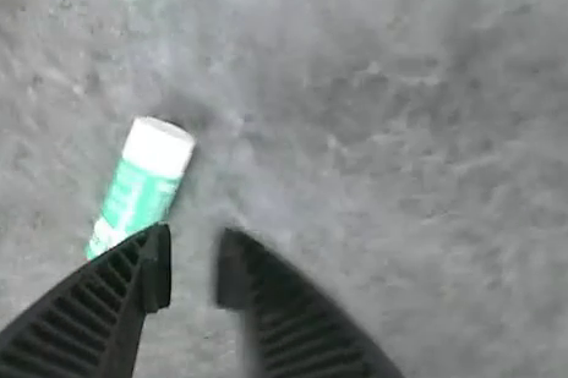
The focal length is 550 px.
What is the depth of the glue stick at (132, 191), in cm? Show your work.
Physical size ≈ 2.1 cm
Endpoints: (110, 183), (171, 206)
Size in pixels = √((171 − 110)² + (206 − 183)²) = 65 px
Distance = focal length × physical size ÷ size in pixels = 550 × 2.1 ÷ 65 = 17.8 cm
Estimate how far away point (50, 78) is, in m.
0.183
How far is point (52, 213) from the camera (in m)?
0.189
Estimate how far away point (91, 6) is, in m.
0.179
